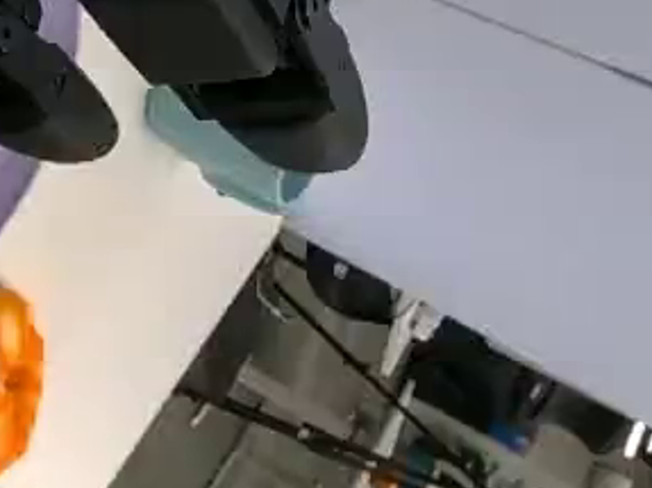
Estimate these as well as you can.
Q1. Please verify whether the lens is less than 100 cm from point (566, 212).
[1] No
[2] Yes
A1. [2]

Q2. Can you tell me which is farther away, point (171, 187) or point (519, 380)?
[1] point (519, 380)
[2] point (171, 187)
A2. [1]

Q3. How much farther than point (464, 203) is point (205, 468) from the camera?
[1] 2386.4 cm
[2] 346.1 cm
[3] 1253.8 cm
[4] 658.7 cm
A3. [2]

Q4. Could you work out the distance between point (566, 212) and point (205, 468)?
[1] 374.9 cm
[2] 598.6 cm
A4. [1]

Q5. How much is the distance from point (400, 246) to point (464, 203)?
[1] 12.1 cm
[2] 4.9 cm
[3] 7.7 cm
A5. [1]

Q6. What is the direct line distance between point (112, 164) and point (171, 187)?
[1] 10.0 cm
[2] 5.1 cm
A6. [1]

Q7. Pick the nearer of point (112, 164) and point (400, 246).
[1] point (112, 164)
[2] point (400, 246)
A7. [1]

